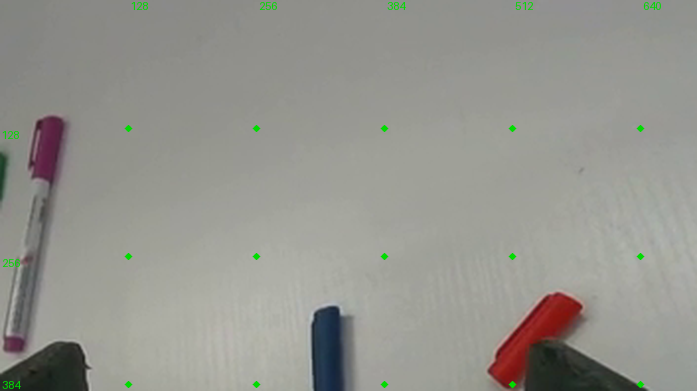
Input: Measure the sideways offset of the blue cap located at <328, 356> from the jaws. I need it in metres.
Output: 0.009 to the right
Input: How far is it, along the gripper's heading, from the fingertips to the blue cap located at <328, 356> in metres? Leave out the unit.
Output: 0.095
